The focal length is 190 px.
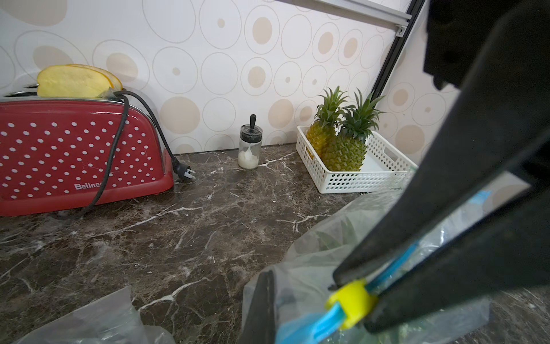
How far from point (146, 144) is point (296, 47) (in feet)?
1.620

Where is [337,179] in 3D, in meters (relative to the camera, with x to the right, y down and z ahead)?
(0.177, 0.021, 0.526)

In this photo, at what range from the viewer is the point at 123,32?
0.410 meters

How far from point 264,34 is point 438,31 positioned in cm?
57.1

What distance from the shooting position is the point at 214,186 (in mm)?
503

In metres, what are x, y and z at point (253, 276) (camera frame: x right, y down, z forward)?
(-0.035, 0.178, 0.348)

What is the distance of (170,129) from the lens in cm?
56.5

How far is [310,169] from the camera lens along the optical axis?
60.1 centimetres

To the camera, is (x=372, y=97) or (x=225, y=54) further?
(x=372, y=97)

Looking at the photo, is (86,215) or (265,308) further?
(86,215)

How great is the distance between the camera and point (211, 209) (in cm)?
44.6

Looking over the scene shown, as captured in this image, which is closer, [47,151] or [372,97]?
[47,151]

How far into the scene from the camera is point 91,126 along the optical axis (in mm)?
330

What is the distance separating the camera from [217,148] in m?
0.667

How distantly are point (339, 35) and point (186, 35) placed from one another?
47.1 cm

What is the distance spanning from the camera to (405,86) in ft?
2.417

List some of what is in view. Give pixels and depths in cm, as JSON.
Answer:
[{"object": "blue strip", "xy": [306, 325], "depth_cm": 6.0}, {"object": "yellow slider", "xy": [354, 300], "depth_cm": 5.9}]

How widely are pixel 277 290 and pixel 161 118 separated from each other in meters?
0.586
